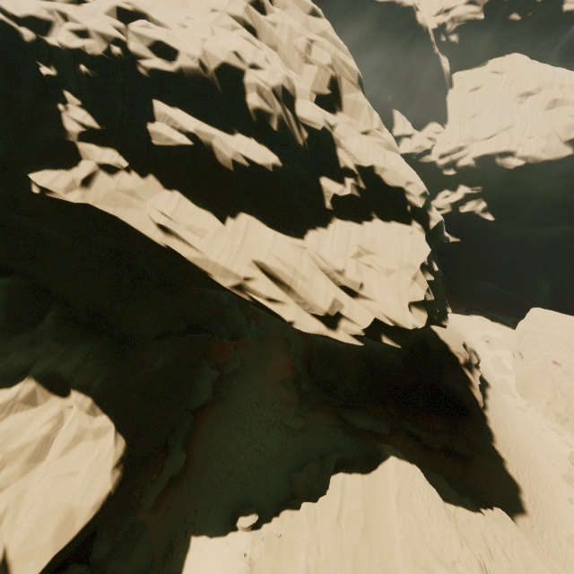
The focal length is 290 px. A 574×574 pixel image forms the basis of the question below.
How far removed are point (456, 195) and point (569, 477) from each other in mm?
42953

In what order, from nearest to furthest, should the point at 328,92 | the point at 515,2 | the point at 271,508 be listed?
the point at 328,92 < the point at 271,508 < the point at 515,2

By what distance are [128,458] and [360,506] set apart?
1093 cm

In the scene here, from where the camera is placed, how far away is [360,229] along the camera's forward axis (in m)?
15.2

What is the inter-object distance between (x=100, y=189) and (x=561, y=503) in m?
39.5

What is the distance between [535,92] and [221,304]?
2491 inches

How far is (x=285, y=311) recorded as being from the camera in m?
12.1

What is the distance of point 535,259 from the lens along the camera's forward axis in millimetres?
57281

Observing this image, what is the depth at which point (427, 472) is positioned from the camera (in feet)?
58.9

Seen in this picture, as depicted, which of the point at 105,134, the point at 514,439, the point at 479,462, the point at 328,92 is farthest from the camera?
the point at 514,439

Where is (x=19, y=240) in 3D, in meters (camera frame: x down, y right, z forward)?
(-2.29, -13.26, 14.21)

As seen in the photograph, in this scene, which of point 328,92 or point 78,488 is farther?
point 328,92

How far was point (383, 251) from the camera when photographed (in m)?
15.0

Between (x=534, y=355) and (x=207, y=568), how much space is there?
40177 mm

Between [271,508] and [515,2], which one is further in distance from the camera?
[515,2]

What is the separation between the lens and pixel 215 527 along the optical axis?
50.7 ft

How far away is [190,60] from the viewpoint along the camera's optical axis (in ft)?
38.7

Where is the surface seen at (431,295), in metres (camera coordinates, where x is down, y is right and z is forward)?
(0.46, 7.77, 15.39)

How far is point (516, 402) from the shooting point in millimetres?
33125

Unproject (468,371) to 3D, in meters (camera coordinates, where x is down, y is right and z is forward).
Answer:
(8.18, 17.53, 27.70)

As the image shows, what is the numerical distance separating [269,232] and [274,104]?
19.1 ft

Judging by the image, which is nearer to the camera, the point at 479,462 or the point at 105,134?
the point at 105,134

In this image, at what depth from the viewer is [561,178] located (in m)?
49.6
